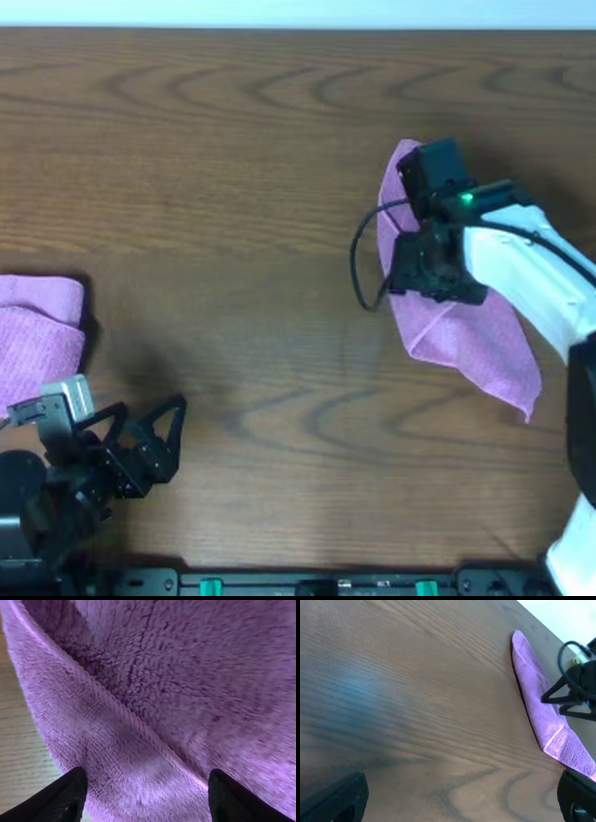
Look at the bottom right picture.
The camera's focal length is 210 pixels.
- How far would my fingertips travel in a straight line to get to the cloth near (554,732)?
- 13.5 inches
